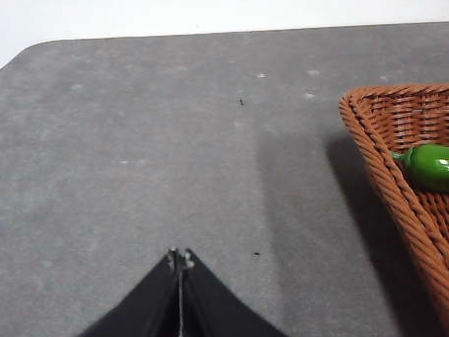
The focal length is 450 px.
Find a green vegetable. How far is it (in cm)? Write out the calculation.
Location: (443, 168)
Edge pixels: (437, 189), (445, 146)
Apparent size = sqrt((445 - 437)^2 + (189 - 146)^2) = 44 px
True size ≈ 3.2 cm
Distance = focal length * true size / apparent size = 450 * 3.2 / 44 = 32.7 cm
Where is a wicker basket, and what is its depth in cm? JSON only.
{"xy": [430, 123], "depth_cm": 36.2}
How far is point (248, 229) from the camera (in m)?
0.319
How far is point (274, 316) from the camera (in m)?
0.255
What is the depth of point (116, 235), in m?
0.321
